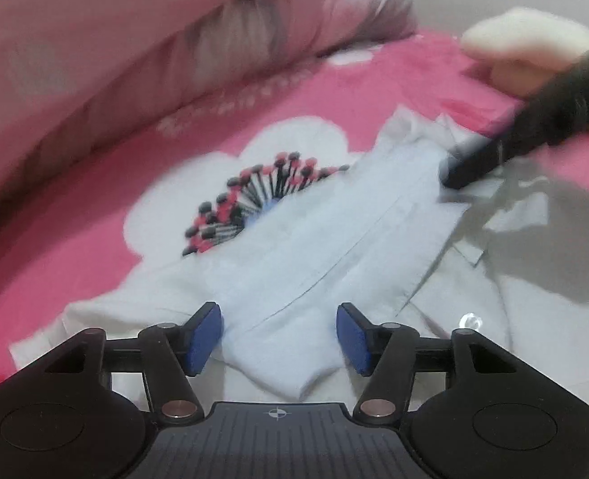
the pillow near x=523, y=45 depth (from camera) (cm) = 30
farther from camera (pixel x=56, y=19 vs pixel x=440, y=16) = pixel x=440, y=16
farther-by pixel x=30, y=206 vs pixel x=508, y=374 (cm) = 20
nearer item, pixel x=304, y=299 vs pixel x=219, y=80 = pixel x=304, y=299
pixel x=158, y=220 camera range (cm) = 24
